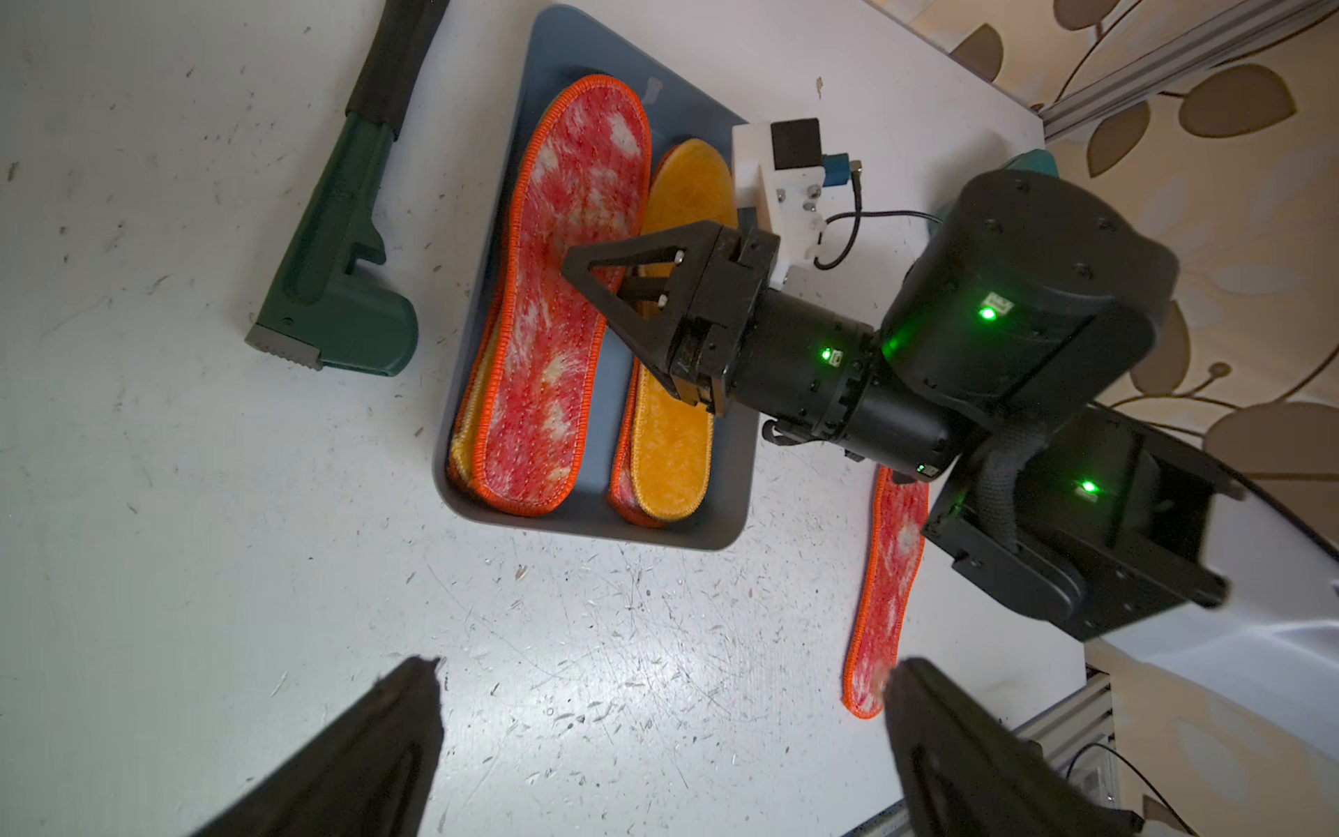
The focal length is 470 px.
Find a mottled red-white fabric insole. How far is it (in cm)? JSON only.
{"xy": [579, 199], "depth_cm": 26.9}
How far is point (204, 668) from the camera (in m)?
0.202
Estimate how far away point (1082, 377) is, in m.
0.153
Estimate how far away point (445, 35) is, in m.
0.267
